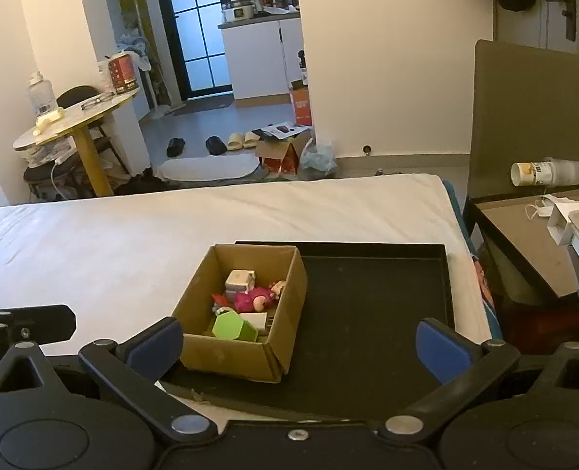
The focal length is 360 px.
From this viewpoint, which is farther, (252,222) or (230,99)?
(230,99)

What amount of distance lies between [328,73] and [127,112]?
3.979 feet

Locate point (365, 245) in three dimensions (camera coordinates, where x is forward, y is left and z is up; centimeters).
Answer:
(66.3, -14.0, -1.9)

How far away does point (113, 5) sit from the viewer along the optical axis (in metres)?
2.68

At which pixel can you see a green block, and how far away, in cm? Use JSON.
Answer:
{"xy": [231, 327], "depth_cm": 49.3}

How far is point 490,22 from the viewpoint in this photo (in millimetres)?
1282

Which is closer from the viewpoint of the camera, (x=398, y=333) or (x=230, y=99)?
(x=398, y=333)

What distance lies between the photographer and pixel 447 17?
4.349 ft

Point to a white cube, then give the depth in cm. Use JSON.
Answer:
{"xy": [240, 280], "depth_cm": 59.4}

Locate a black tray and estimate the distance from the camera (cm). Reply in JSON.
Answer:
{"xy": [366, 301], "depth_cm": 58.5}

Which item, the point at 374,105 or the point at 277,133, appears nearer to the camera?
the point at 374,105

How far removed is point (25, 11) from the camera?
4.585ft

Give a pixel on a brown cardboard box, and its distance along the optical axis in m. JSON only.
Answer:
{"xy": [230, 355], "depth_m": 0.447}

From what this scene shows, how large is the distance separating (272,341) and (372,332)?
0.18 meters

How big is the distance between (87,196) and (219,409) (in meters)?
1.57

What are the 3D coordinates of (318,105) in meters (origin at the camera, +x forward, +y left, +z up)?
(1.716, -0.144, 0.641)

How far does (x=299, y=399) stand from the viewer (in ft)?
1.51

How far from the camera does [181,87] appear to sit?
3.33 meters

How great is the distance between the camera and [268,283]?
0.61 m

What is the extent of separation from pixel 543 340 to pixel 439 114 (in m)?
1.33

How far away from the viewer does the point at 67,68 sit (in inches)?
63.87
